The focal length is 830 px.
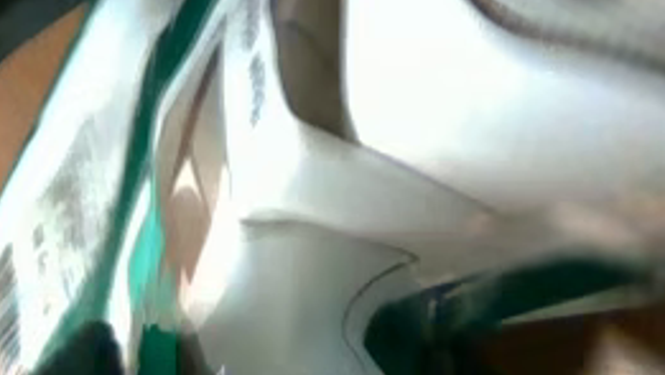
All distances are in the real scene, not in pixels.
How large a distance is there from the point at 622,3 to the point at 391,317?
4.5 centimetres

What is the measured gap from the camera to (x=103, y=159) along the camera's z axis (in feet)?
0.484

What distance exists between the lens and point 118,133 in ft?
0.473

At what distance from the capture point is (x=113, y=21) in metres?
0.147

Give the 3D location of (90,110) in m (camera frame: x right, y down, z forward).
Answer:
(-0.045, -0.014, 0.150)

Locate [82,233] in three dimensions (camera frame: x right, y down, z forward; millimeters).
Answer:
(-47, 9, 154)

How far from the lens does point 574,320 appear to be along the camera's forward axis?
0.105 m

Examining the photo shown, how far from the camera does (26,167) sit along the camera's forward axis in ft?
0.552

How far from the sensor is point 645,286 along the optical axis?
10.0cm

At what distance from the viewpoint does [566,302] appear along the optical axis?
105 millimetres

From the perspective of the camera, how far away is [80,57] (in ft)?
0.506

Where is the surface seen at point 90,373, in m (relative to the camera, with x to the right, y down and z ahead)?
(-0.024, 0.018, 0.081)

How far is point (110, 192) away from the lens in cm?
14.6
